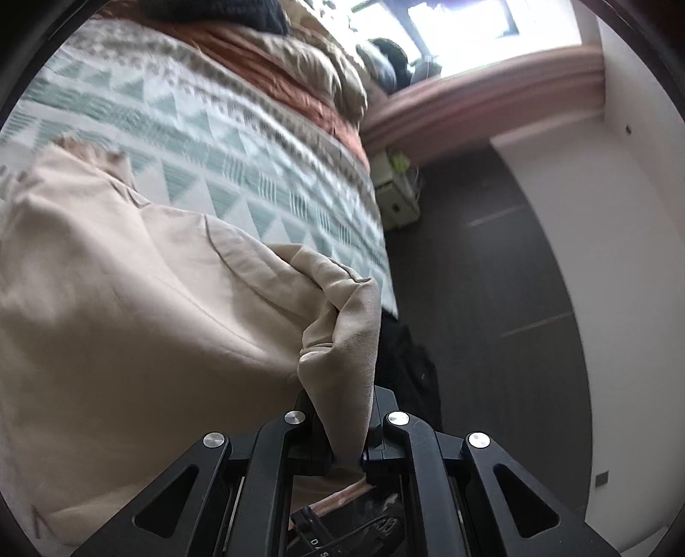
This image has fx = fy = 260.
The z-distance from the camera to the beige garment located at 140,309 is 3.8 inches.
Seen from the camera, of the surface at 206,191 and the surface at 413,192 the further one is the surface at 413,192.
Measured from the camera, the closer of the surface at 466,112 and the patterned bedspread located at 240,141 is the patterned bedspread located at 240,141.
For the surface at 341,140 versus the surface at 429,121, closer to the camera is the surface at 341,140.
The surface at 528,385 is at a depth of 42.9 inches.
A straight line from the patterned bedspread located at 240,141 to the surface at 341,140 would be 17.0 inches long.
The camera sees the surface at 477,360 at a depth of 51.1 inches.
